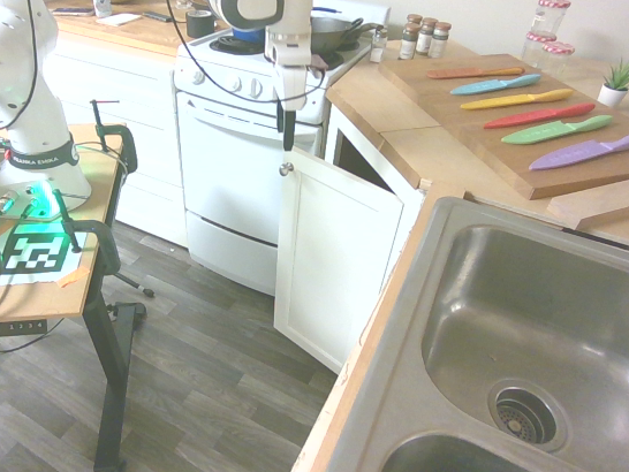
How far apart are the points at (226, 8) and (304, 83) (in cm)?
18.4
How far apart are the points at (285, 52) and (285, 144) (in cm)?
19.0
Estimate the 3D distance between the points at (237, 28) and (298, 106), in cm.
17.3
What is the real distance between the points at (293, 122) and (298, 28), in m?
0.173
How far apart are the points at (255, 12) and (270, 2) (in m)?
0.030
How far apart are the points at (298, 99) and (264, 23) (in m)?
0.143
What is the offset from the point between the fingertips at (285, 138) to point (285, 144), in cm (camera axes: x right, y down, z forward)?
-0.1, 1.9, -4.5
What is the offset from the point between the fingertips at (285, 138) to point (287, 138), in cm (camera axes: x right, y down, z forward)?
0.3, 0.8, -5.4
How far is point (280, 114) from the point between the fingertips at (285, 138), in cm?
5.7
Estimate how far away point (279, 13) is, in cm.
78.7
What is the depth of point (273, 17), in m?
0.786
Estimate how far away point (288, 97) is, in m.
0.823
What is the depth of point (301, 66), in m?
0.818
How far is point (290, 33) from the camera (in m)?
0.829
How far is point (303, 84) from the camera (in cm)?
81.7
